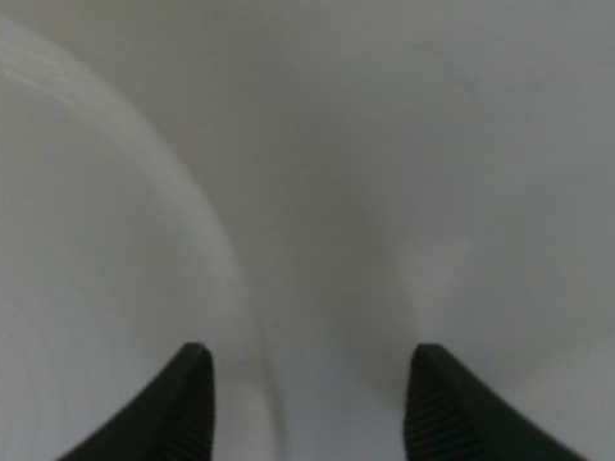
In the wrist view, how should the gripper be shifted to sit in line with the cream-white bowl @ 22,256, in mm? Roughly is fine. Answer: left: 69, up: 16
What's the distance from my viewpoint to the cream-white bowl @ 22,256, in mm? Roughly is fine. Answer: 142
